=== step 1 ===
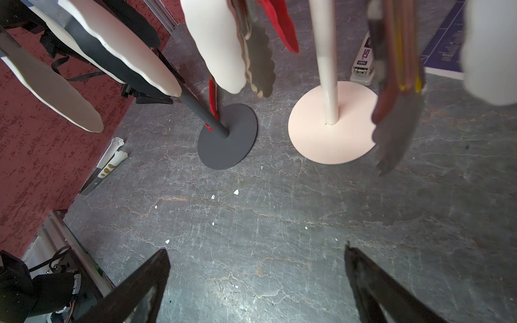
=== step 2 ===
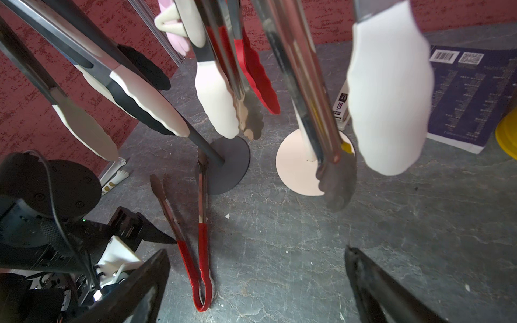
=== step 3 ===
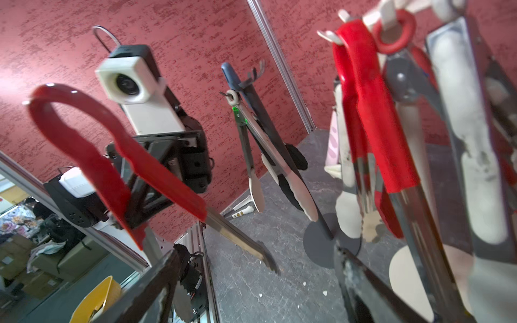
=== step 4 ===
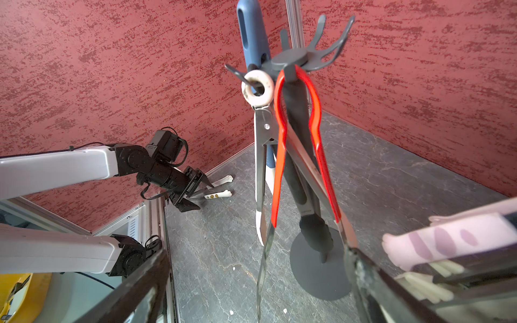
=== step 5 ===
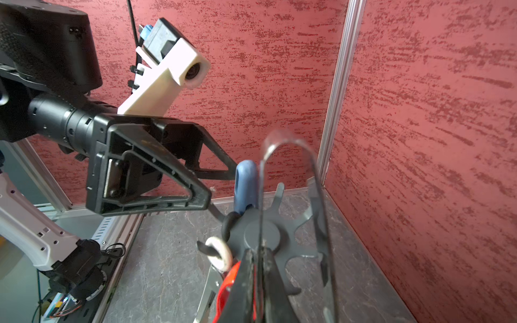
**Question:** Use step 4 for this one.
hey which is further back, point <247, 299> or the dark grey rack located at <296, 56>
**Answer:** Of point <247, 299> and the dark grey rack located at <296, 56>, the one sitting further away is point <247, 299>.

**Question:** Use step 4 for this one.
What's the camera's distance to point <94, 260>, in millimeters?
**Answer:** The depth of point <94, 260> is 348 mm.

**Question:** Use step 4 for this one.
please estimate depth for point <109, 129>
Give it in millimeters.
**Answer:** Point <109, 129> is at a depth of 557 mm.

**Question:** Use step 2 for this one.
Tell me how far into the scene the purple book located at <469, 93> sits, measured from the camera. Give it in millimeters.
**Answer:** From the look of it, the purple book located at <469, 93> is 283 mm from the camera.

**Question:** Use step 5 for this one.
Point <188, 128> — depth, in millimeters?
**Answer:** Point <188, 128> lies at roughly 215 mm from the camera.

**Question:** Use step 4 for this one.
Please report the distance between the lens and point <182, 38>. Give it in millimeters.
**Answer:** Along the camera's viewing axis, point <182, 38> is 529 mm out.

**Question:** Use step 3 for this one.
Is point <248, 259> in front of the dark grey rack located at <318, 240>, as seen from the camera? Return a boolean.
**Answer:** False

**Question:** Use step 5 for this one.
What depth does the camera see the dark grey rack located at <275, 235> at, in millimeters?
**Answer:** The dark grey rack located at <275, 235> is at a depth of 133 mm.

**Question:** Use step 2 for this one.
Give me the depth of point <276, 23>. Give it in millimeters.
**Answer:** The depth at point <276, 23> is 86 mm.

